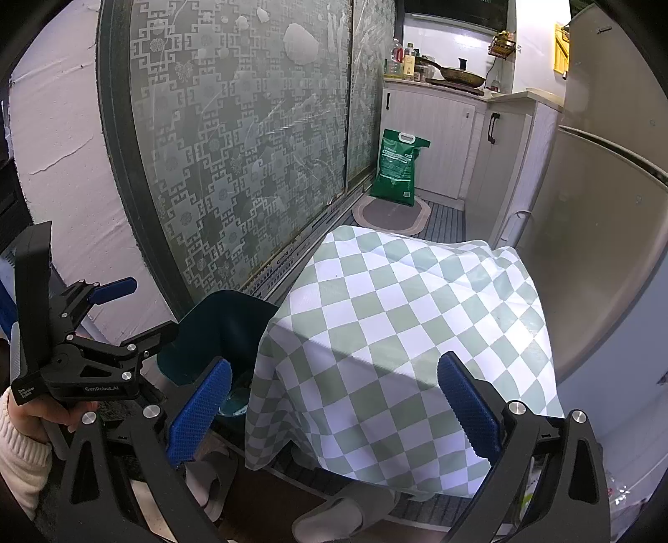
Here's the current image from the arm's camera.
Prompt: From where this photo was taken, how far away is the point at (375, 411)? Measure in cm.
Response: 19.6 centimeters

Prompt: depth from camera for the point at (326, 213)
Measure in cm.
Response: 106.3 centimeters

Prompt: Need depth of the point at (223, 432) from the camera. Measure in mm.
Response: 535 millimeters

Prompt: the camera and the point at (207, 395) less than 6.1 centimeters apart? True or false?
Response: False

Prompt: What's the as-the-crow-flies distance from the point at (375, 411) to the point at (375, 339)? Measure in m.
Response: 0.063 meters

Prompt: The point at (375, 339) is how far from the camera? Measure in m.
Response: 0.209 meters

